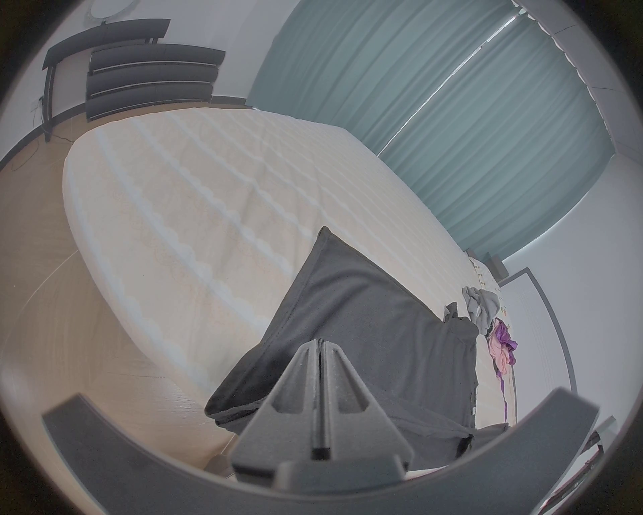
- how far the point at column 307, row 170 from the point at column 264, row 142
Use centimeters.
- 12.8 cm
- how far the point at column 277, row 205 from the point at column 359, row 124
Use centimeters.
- 158.1 cm
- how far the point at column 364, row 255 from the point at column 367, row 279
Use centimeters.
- 6.2 cm
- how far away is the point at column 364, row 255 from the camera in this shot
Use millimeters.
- 334 mm
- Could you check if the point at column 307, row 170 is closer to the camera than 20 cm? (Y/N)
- N
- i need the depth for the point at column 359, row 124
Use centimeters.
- 130.7 cm
